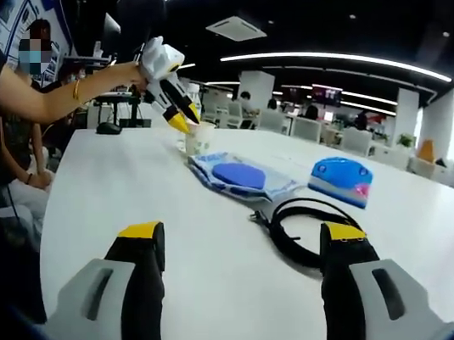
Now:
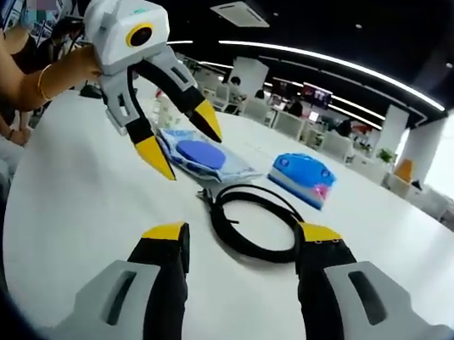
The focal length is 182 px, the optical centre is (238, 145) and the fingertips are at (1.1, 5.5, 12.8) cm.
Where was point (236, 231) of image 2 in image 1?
[301, 247]
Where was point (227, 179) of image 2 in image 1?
[276, 197]
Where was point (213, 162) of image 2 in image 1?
[255, 182]
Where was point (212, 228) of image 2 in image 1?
[276, 249]
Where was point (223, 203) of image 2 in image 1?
[280, 222]
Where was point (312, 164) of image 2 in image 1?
[349, 165]
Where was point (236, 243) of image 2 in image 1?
[304, 259]
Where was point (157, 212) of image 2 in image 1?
[209, 238]
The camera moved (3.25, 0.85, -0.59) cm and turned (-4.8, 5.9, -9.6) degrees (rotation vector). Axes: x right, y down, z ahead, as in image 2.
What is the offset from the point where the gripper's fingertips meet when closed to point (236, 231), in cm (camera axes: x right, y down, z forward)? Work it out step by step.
In image 1: (301, 247)
Lens distortion: too large to triangulate
Depth by eye: about 17.0 cm
Right of the camera: about -0.2 cm
Down from the camera: about 8.7 cm
Offset = (right, down, depth) - fingertips = (-0.2, 8.7, 17.0) - (1.1, 5.5, 12.8) = (-1.3, 3.2, 4.2) cm
Between the fingers? no
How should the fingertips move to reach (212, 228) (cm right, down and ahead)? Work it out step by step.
In image 1: (276, 249)
Lens distortion: too large to triangulate
Depth by eye: about 18.2 cm
Right of the camera: about -2.8 cm
Down from the camera: about 9.0 cm
Offset = (right, down, depth) - fingertips = (-2.8, 9.0, 18.2) - (1.1, 5.5, 12.8) = (-3.9, 3.5, 5.4) cm
Between the fingers? no
